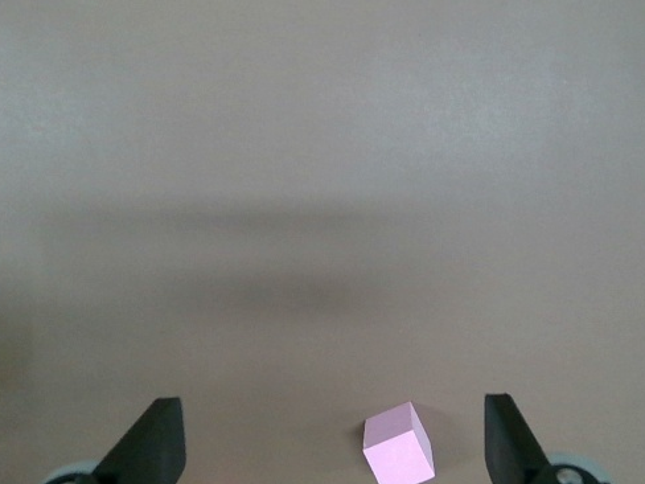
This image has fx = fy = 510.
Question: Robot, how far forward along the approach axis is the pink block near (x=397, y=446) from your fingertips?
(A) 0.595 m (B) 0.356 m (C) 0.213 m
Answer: (B)

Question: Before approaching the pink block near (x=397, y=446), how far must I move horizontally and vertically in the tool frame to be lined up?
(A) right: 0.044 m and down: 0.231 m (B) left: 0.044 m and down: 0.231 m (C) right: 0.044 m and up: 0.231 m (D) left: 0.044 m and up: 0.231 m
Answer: (A)

